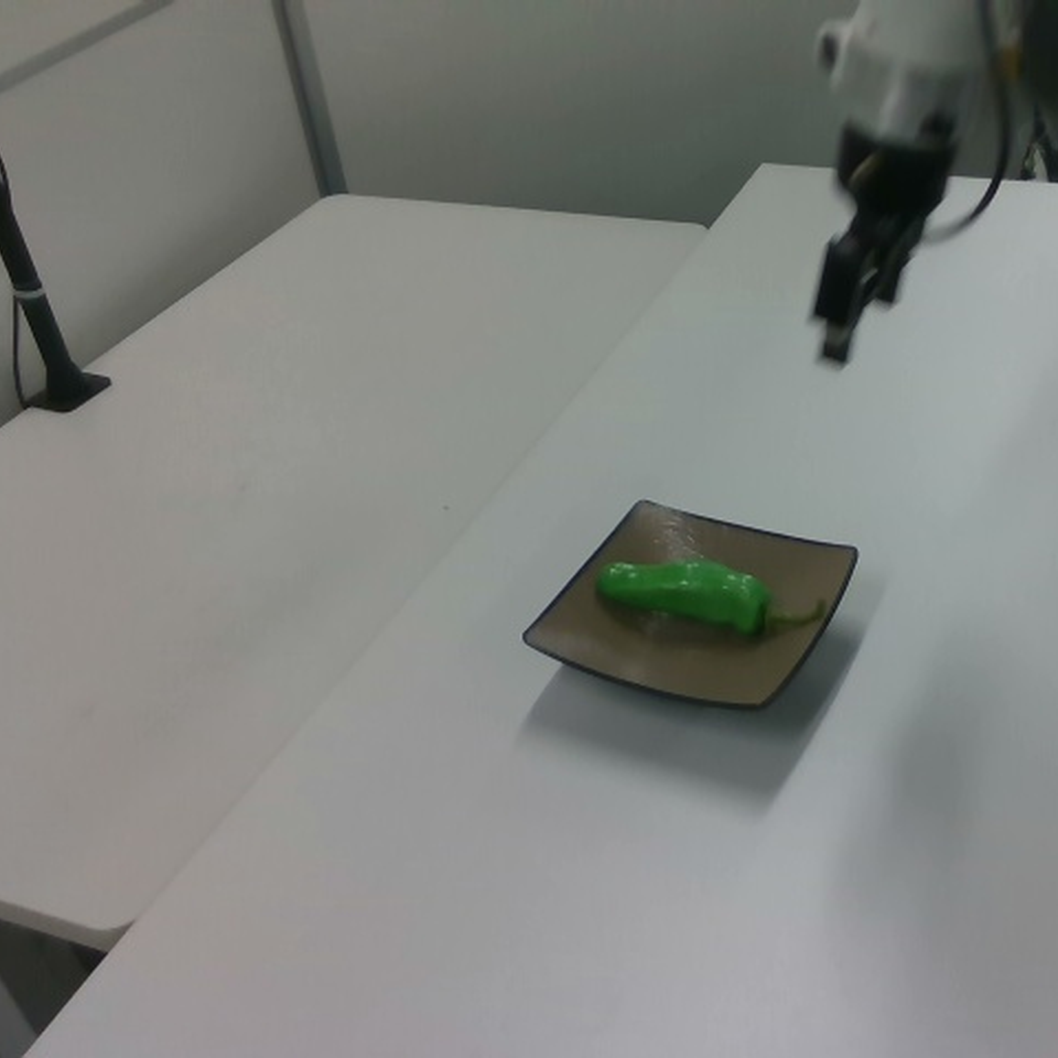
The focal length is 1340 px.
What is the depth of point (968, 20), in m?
0.776
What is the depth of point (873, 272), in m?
0.898
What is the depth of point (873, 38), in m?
0.797
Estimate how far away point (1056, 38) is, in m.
0.703
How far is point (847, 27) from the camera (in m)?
0.861
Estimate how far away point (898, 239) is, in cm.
89.4
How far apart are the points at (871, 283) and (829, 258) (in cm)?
4.6
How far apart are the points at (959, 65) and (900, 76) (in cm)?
3.5
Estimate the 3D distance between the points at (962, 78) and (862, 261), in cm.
12.5
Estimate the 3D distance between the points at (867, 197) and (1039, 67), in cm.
16.4
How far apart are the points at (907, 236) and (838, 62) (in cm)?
12.8
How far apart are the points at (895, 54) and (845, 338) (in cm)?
19.9
